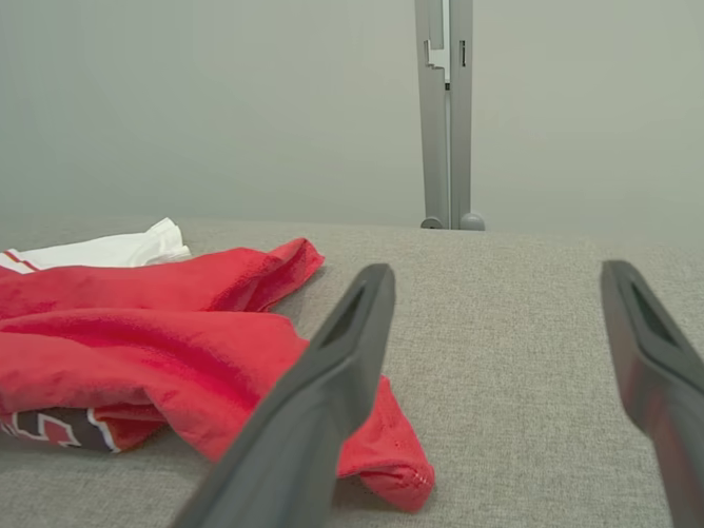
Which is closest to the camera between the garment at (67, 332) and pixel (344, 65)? the garment at (67, 332)
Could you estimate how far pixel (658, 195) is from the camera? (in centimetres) approximately 58.4 centimetres
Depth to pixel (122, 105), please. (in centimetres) approximately 77.7 centimetres
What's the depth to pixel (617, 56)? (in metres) approximately 0.530 metres
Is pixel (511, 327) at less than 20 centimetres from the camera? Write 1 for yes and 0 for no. 0
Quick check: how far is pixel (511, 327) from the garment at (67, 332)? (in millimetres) approximately 249 millimetres
